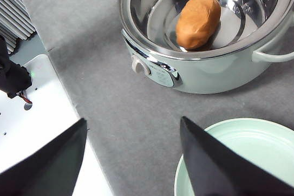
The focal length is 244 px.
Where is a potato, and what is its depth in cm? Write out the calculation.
Position in the image: (198, 20)
Opposite edges: (181, 12), (214, 31)
Size in pixels = sqrt((214 - 181)**2 + (31 - 12)**2) = 38 px
Physical size ~ 6.0 cm
Depth = focal length * physical size / size in pixels = 244 * 6.0 / 38 = 38.5 cm
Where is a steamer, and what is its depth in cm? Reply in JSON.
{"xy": [209, 70], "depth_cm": 31.5}
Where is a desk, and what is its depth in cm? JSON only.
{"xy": [96, 68], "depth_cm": 50.1}
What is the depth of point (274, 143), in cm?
34.0
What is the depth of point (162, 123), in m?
0.41
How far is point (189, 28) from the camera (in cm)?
35.7
